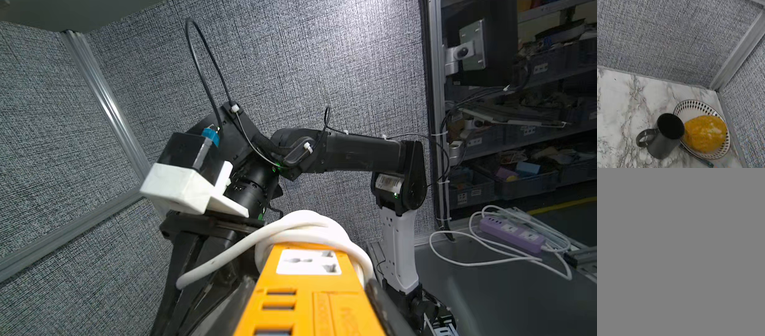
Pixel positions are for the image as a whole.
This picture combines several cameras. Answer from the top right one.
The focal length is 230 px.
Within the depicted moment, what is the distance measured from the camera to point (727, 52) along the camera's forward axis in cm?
90.9

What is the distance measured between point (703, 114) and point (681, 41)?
261 mm

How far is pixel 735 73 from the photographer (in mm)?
957

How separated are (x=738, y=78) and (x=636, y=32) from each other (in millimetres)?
452

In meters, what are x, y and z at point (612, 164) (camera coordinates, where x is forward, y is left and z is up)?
(0.579, 0.178, -0.190)

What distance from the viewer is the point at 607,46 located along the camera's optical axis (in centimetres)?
78.3

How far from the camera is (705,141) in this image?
0.687 metres

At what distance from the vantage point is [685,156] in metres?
0.692

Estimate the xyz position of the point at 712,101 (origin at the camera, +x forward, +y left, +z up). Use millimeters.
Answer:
(919, -123, -61)

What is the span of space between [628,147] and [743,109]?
0.469 metres

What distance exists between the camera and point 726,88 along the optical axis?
1001 millimetres

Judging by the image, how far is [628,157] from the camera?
0.610 meters

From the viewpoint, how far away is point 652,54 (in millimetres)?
846

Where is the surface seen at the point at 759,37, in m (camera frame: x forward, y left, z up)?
(0.836, -0.284, 0.162)

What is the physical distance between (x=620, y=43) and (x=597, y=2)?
0.523 feet

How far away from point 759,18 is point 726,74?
25.1cm

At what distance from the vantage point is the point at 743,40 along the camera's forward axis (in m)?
0.875

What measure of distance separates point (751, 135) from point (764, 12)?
40.7 centimetres
